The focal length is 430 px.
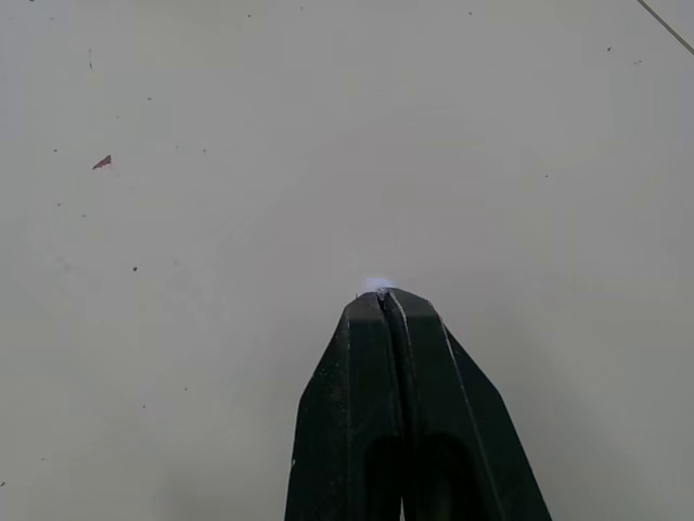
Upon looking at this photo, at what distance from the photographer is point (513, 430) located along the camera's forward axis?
2.50 inches

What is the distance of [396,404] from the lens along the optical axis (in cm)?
6.2

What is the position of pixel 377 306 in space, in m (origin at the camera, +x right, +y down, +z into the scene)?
(0.006, 0.009, 0.085)

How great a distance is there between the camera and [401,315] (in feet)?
0.250

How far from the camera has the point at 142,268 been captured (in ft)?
0.417

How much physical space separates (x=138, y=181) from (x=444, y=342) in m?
0.118

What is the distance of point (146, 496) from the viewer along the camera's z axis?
9.7 cm

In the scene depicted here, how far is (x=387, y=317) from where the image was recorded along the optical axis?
79 mm

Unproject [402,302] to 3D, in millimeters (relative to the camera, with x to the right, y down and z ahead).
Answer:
(10, 8, 82)

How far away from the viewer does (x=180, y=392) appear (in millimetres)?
108

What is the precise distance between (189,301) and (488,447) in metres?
0.092

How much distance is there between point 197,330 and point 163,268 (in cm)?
2.4

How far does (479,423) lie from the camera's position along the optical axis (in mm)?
60

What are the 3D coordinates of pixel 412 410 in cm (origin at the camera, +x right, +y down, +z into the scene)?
(0.9, 2.1, 6.0)

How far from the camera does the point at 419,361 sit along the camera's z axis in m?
0.066
